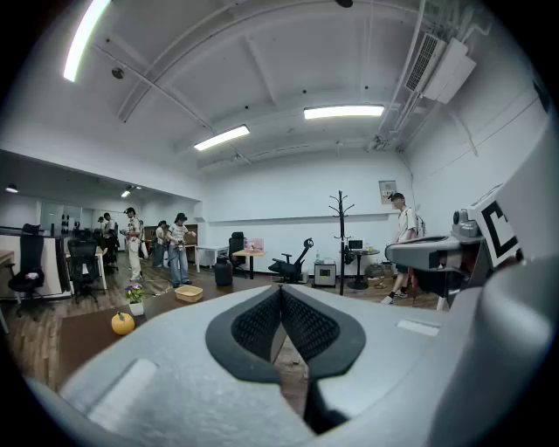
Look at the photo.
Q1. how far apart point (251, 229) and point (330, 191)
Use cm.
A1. 214.2 centimeters

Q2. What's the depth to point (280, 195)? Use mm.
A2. 3120 millimeters

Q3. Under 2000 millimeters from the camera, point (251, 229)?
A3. no

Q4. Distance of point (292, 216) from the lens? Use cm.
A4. 303.3 centimeters

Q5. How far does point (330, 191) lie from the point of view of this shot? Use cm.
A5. 281.2 centimeters

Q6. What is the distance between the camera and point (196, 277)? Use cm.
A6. 284.2 centimeters

